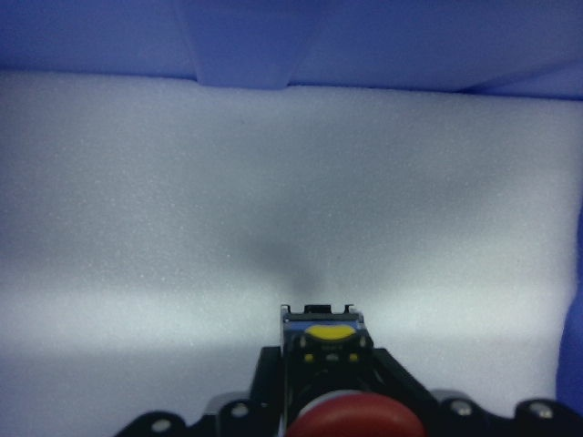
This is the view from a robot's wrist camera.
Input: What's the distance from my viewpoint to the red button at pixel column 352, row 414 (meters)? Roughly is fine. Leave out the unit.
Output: 0.10
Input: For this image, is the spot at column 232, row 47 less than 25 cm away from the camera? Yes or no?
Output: yes
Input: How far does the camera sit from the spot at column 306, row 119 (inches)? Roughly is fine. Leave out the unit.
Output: 7
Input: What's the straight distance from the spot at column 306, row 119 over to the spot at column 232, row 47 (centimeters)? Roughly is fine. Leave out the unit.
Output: 5
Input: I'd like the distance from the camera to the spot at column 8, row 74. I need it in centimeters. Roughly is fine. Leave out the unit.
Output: 16
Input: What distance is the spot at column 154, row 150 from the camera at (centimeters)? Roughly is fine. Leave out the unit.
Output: 17
